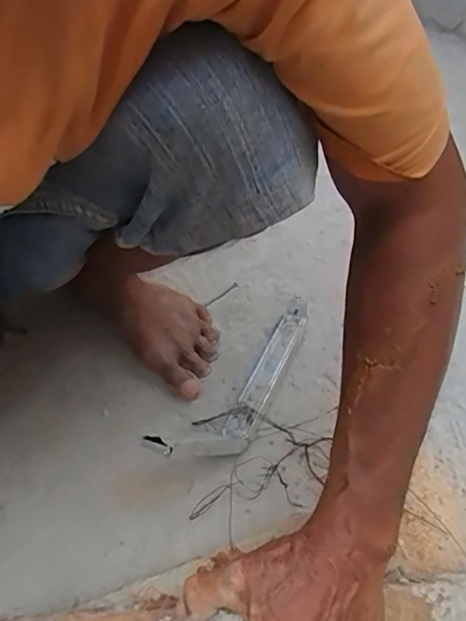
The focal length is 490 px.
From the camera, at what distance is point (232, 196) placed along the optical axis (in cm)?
23.8

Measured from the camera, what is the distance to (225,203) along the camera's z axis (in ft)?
0.793

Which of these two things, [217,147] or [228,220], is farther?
[228,220]

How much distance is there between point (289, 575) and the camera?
0.306 metres

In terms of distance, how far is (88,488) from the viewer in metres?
0.467

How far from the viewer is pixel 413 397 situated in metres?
0.298

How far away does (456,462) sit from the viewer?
47.1cm

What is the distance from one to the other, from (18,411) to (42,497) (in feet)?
0.325

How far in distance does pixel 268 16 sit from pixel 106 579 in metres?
0.424

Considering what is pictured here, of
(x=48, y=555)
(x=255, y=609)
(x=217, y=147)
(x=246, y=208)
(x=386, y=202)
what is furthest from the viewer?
(x=48, y=555)

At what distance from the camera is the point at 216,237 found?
10.33 inches

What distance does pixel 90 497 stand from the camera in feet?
1.510

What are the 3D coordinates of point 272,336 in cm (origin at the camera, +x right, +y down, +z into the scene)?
(4.5, 2.9, 55.7)

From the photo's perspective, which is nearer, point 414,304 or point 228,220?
point 228,220

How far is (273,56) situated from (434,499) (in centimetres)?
40.3

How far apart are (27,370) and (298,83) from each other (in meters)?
0.443

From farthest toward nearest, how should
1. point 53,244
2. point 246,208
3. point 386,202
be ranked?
point 53,244 → point 386,202 → point 246,208

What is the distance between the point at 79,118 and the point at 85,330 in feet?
1.228

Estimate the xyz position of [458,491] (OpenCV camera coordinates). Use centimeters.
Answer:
(20.8, 16.7, 45.5)

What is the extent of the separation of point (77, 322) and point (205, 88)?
1.359 feet

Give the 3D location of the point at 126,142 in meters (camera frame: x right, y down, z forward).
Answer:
(-0.049, -0.078, 0.228)

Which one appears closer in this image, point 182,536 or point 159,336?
point 182,536

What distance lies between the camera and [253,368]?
0.533 meters
